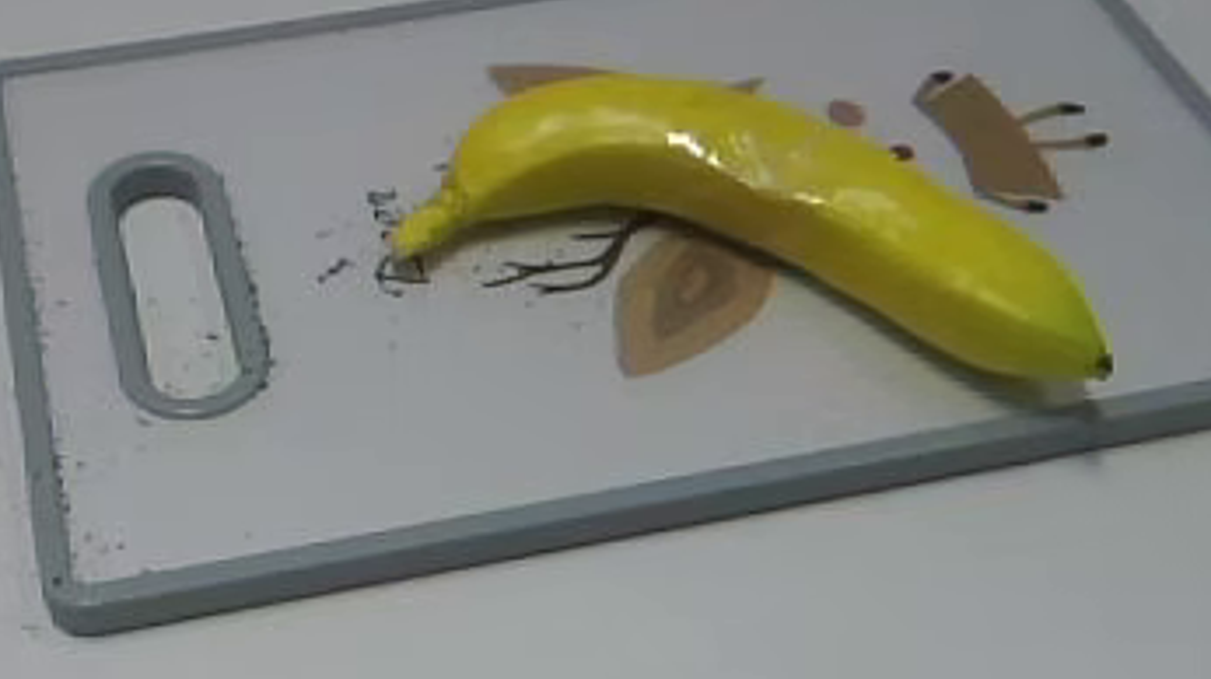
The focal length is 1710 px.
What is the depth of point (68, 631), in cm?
40.0
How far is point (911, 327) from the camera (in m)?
0.43
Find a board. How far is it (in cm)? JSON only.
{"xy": [288, 495], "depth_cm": 41.7}
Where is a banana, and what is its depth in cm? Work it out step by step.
Pixel: (782, 187)
Edges: (456, 151), (1077, 277)
Span in the image = √((1077 - 456)² + (277 - 151)²) = 634 px
Actual span ≈ 16.0 cm
Depth = focal length × actual span / span in the image = 1710 × 16.0 / 634 = 43.2 cm
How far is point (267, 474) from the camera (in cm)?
42.2
